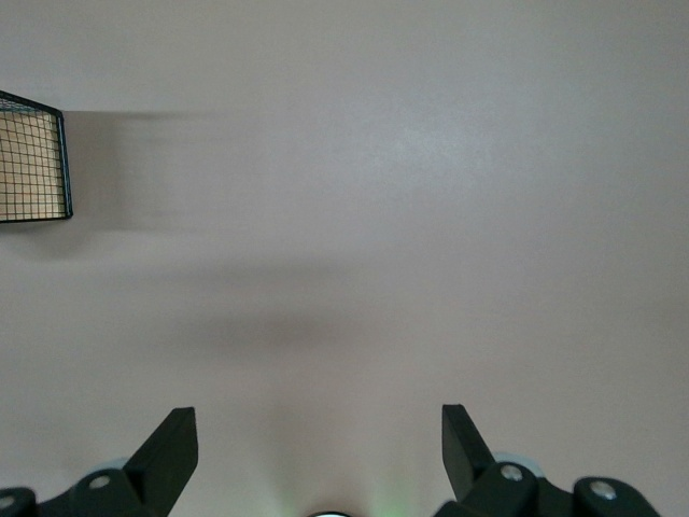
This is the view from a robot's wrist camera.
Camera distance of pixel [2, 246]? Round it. Its depth is about 64 cm.
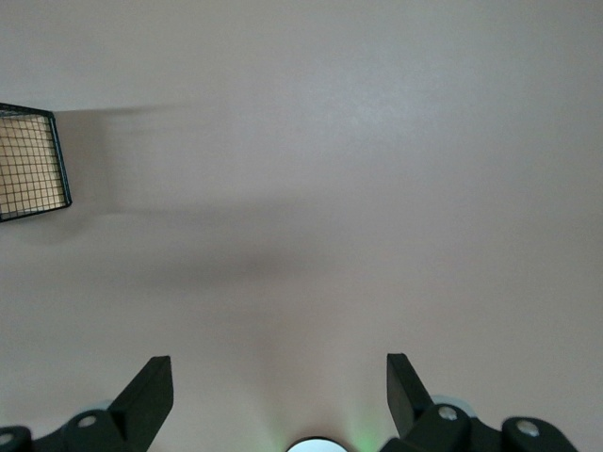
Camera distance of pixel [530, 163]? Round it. Its depth is about 59 cm.
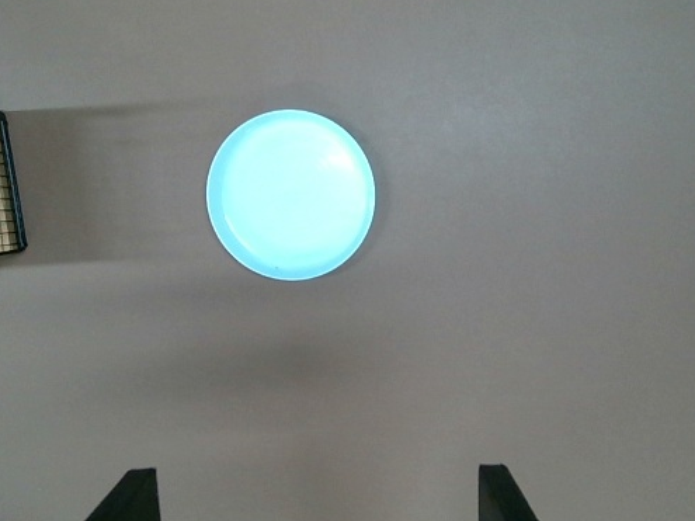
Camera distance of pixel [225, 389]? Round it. Its depth is about 65 cm.
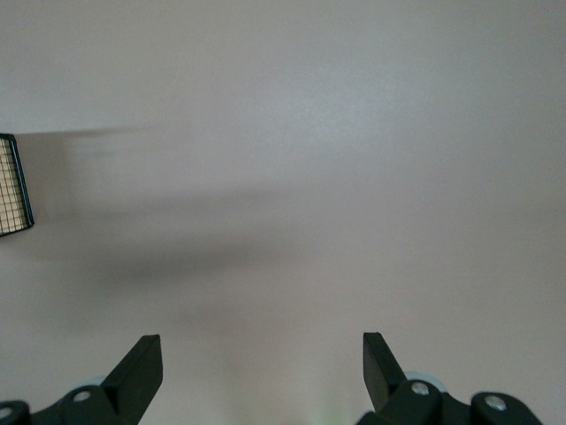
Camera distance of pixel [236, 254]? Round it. Its depth is about 60 cm.
